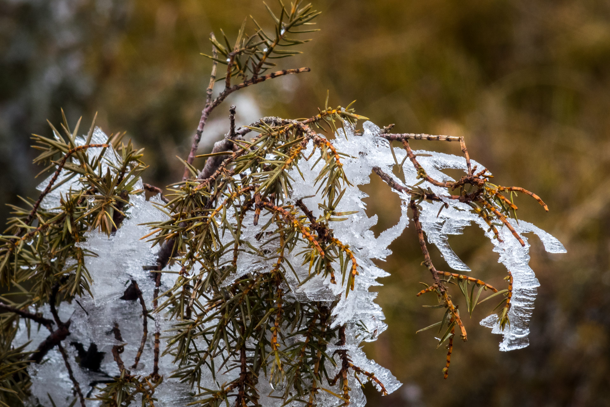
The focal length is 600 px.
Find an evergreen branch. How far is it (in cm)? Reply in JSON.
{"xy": [55, 178], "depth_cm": 21.0}
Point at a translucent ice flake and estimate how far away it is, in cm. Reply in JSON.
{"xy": [519, 283], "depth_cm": 18.0}
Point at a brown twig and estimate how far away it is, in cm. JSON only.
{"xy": [435, 271], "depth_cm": 17.9}
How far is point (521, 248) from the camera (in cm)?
18.0
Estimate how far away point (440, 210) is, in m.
0.182
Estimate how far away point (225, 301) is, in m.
0.177
